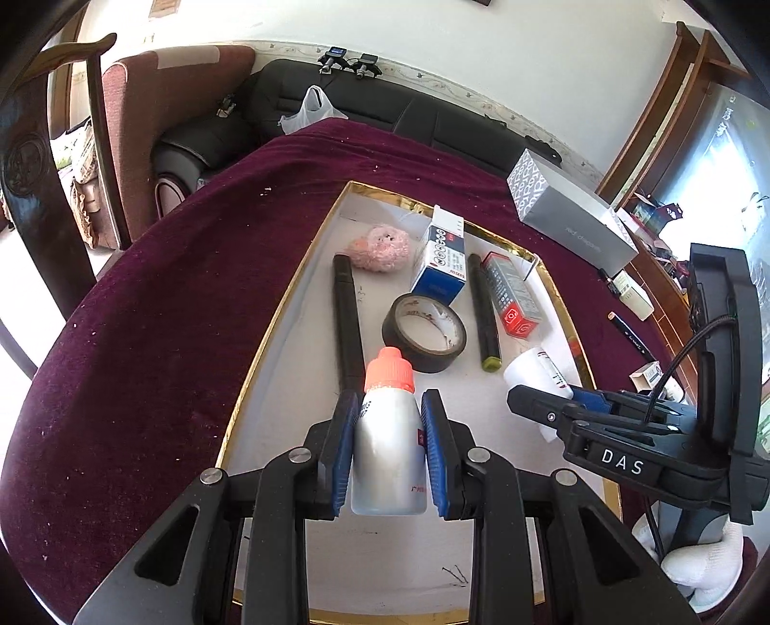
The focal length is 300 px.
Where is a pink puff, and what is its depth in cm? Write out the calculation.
Position in the image: (383, 248)
Endpoints: (347, 248), (409, 248)
Apparent size = 409 − 347 = 62 px
Physical size ≈ 4.8 cm
Depth = focal length × physical size / apparent size = 300 × 4.8 / 62 = 23.2 cm
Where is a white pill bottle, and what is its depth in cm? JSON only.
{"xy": [389, 441], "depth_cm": 9.4}
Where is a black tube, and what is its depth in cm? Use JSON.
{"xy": [480, 289], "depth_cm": 25.9}
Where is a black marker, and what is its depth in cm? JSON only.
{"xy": [613, 318], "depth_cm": 37.5}
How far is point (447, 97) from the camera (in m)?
1.233
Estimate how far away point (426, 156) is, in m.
0.544
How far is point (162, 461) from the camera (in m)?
0.102
